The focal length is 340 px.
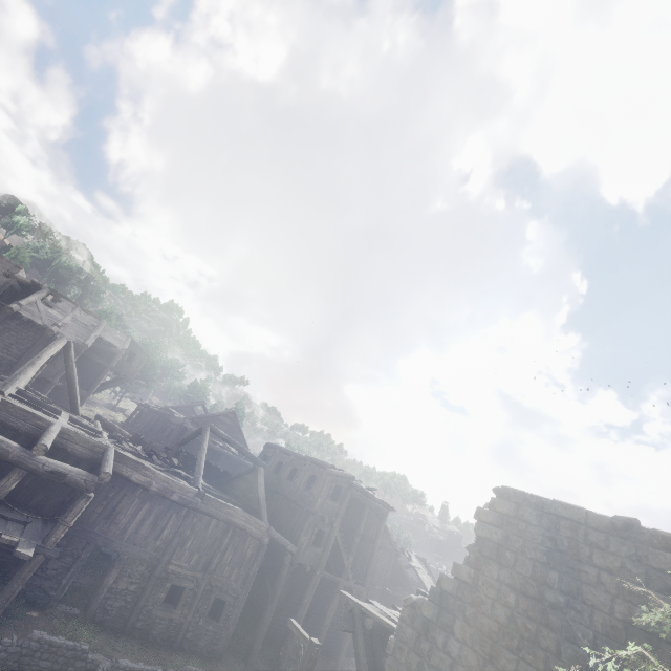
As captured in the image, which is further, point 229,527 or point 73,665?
point 229,527

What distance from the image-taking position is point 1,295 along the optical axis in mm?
27750

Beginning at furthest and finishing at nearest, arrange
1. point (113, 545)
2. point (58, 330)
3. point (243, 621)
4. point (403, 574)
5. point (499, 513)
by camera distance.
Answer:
point (403, 574) > point (58, 330) > point (243, 621) > point (113, 545) > point (499, 513)

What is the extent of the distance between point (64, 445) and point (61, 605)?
622cm

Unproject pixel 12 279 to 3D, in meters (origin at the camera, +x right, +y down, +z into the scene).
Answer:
(-25.62, -4.44, 26.58)

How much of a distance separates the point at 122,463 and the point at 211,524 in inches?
212

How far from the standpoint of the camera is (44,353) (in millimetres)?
15922

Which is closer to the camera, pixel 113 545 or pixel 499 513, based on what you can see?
pixel 499 513

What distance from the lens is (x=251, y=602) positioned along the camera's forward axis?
22203 millimetres

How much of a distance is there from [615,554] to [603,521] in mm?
690

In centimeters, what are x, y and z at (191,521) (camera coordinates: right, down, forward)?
(-701, 905, 1631)

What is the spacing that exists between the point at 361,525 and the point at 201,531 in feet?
37.4

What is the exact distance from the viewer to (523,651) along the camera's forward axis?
25.8ft

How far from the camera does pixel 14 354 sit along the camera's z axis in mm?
22688

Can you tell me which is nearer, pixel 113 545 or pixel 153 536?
pixel 113 545

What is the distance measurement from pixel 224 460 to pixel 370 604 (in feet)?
90.7

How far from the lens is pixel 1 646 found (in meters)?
9.55

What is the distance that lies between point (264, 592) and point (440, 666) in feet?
58.4

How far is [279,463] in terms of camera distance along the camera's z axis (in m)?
26.6

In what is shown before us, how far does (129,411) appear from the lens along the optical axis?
5462cm

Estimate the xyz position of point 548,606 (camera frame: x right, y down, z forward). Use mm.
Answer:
(5122, 6507, 8055)

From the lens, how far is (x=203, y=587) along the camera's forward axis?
53.2ft

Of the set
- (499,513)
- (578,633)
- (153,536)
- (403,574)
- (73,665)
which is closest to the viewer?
(578,633)
